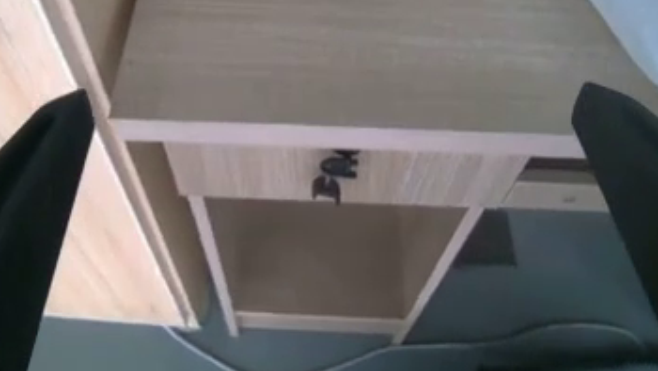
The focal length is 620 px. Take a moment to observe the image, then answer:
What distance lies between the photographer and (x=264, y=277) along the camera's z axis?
101.8 centimetres

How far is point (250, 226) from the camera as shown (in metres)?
1.05

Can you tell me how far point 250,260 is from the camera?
3.363ft

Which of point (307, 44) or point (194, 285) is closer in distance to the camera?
point (307, 44)

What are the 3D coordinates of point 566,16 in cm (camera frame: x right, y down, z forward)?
(19.0, -13.6, 51.6)

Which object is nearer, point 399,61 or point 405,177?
point 399,61

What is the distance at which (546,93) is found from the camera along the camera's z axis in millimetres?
474

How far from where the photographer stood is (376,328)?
1.07 m

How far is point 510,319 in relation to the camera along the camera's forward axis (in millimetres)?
1152

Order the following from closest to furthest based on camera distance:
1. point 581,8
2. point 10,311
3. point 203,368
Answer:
1. point 10,311
2. point 581,8
3. point 203,368

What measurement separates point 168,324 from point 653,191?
0.97 meters

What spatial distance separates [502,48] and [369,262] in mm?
606

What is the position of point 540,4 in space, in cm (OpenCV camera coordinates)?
(17.1, -14.7, 52.0)

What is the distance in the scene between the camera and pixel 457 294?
116.2 cm

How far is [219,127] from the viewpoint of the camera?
0.44 meters

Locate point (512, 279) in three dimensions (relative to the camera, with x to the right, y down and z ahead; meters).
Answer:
(0.326, 0.168, 1.185)

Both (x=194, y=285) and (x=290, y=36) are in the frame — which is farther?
(x=194, y=285)

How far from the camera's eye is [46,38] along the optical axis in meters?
0.41

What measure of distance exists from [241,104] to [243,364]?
72.5cm

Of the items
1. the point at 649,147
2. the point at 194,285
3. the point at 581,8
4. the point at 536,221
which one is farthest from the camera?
the point at 536,221

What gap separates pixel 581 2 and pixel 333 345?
741 millimetres

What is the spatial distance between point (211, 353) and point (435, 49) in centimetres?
76.0

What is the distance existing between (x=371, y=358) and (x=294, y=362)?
0.13m
